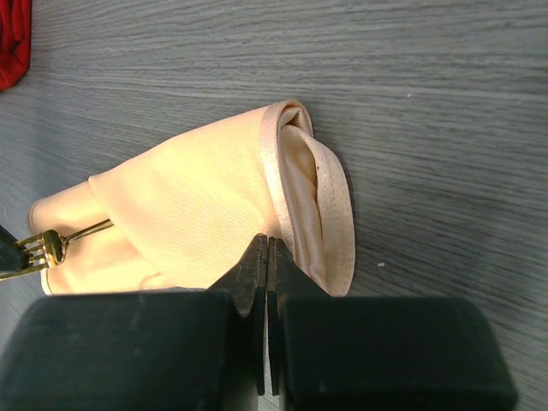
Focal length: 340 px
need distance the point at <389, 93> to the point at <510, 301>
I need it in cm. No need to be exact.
8 centimeters
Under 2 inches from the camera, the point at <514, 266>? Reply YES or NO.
NO
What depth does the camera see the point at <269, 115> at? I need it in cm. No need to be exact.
14 centimeters
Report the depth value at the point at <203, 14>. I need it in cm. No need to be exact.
18 centimeters
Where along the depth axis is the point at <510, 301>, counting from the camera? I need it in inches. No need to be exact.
4 inches
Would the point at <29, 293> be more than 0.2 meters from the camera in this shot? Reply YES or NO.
YES
